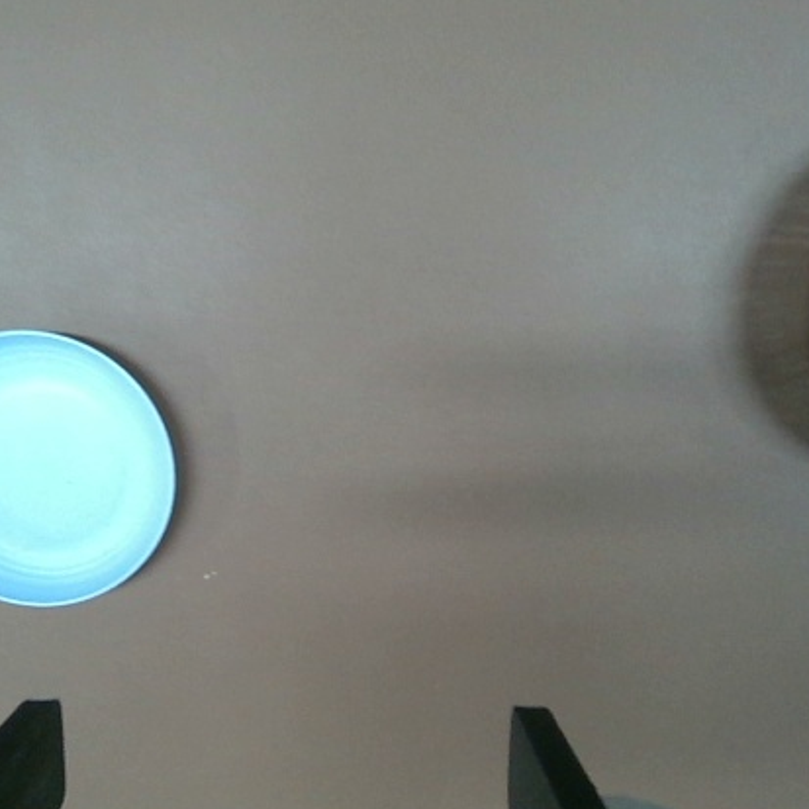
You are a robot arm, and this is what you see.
<question>Q: how far are the fingertips from the blue plate seen at column 34, row 469 in m? No need to be exact. Digits only.</question>
<answer>0.44</answer>
